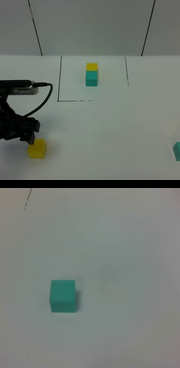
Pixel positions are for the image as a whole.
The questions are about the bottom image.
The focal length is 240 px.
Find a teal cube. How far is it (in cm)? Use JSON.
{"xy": [63, 296], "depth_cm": 37.7}
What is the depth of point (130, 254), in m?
0.479
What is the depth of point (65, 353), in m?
0.354
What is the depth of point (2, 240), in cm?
50.0
